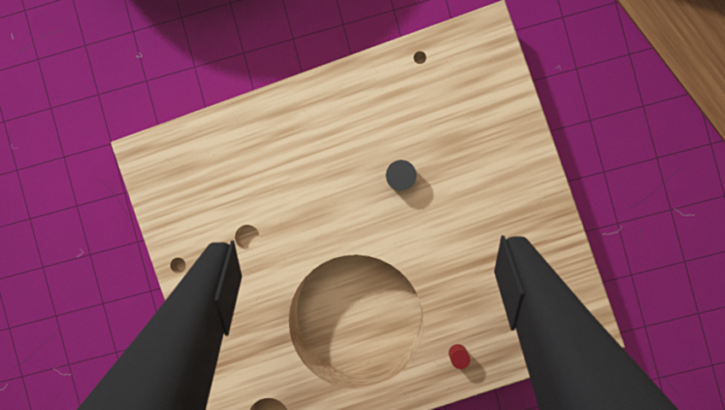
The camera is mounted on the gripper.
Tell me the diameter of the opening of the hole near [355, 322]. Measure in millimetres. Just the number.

48

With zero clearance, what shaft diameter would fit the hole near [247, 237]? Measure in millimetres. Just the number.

9

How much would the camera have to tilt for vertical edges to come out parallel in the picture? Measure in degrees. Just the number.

87

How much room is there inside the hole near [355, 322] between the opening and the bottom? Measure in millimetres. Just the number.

17

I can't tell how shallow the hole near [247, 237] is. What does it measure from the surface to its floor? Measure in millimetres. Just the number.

5

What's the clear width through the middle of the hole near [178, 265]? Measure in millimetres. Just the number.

6

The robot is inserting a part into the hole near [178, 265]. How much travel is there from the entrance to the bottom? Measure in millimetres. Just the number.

5

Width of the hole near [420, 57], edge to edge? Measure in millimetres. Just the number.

5

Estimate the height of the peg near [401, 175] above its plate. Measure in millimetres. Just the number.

7

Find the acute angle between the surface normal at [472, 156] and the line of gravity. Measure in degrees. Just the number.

0

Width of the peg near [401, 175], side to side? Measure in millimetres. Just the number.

10

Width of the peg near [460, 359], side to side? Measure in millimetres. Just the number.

7

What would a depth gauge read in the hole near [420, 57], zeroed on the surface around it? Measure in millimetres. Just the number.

5

